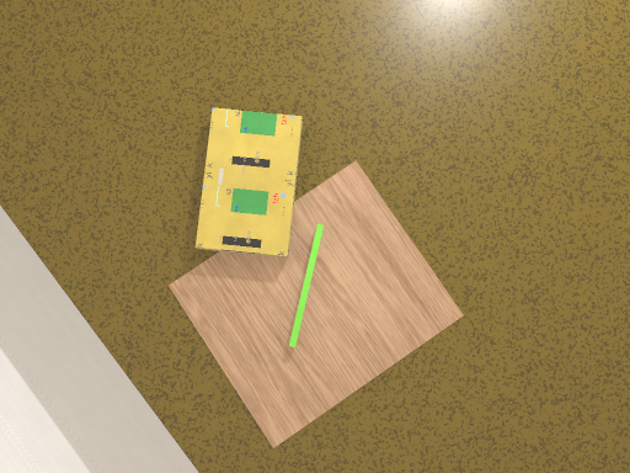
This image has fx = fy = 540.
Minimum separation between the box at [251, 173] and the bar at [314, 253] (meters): 0.03 meters
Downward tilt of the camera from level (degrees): 84°
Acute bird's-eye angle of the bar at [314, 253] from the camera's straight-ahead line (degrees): 11°
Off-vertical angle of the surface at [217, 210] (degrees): 90°
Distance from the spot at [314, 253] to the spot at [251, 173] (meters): 0.16 meters
